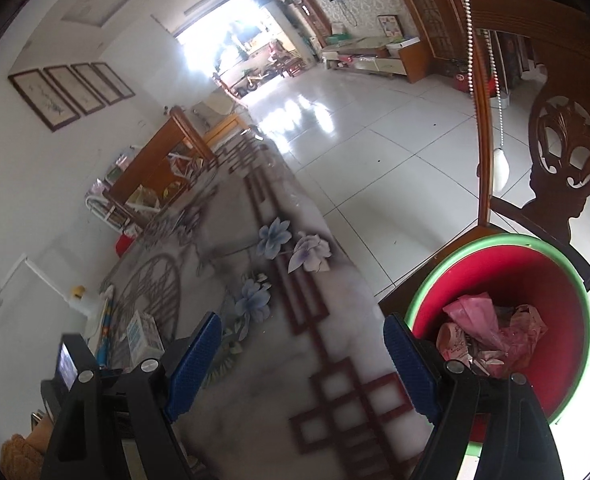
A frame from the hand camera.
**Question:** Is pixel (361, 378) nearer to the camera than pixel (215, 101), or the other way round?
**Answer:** In the comparison between pixel (215, 101) and pixel (361, 378), the closer to the camera is pixel (361, 378).

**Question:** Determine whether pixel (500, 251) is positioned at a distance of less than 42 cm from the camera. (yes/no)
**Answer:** yes

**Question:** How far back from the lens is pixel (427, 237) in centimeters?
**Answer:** From where the picture was taken, pixel (427, 237) is about 97.6 cm away.

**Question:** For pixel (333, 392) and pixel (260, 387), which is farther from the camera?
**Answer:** Of pixel (333, 392) and pixel (260, 387), the more distant from the viewpoint is pixel (260, 387).

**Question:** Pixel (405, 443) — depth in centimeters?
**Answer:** Pixel (405, 443) has a depth from the camera of 11.5 cm.

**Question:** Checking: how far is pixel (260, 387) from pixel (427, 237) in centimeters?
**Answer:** Measured point to point, pixel (260, 387) and pixel (427, 237) are 99.7 cm apart.

